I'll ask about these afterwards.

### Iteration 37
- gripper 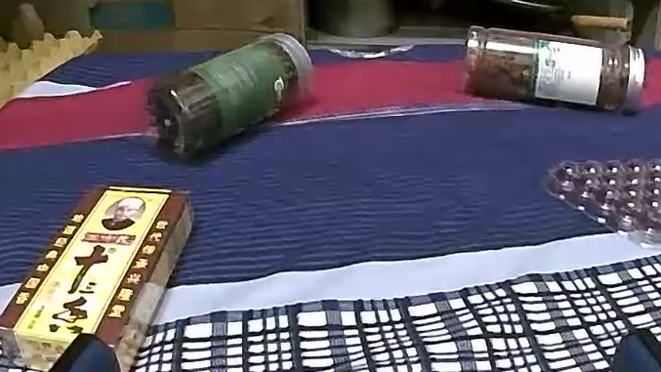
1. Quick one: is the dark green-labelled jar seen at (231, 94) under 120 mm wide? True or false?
true
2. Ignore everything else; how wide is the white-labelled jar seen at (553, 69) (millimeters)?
Edge to edge, the white-labelled jar seen at (553, 69) spans 54 mm.

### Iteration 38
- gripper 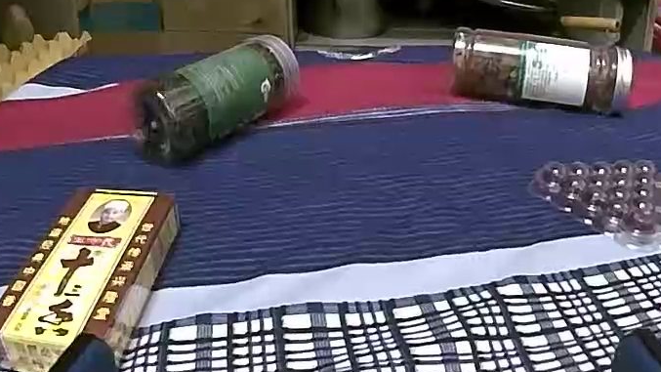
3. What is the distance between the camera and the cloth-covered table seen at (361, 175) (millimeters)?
The cloth-covered table seen at (361, 175) lies at roughly 380 mm from the camera.
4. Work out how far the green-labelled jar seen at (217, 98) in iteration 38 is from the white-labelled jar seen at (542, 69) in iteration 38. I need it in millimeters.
The direct distance between the green-labelled jar seen at (217, 98) in iteration 38 and the white-labelled jar seen at (542, 69) in iteration 38 works out to 254 mm.
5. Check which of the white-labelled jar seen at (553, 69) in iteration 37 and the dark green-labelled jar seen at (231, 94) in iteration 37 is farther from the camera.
Depth comparison of the white-labelled jar seen at (553, 69) in iteration 37 and the dark green-labelled jar seen at (231, 94) in iteration 37: the farther is the white-labelled jar.
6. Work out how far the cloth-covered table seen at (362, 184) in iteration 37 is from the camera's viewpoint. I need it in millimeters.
From the lens, the cloth-covered table seen at (362, 184) in iteration 37 is about 369 mm away.
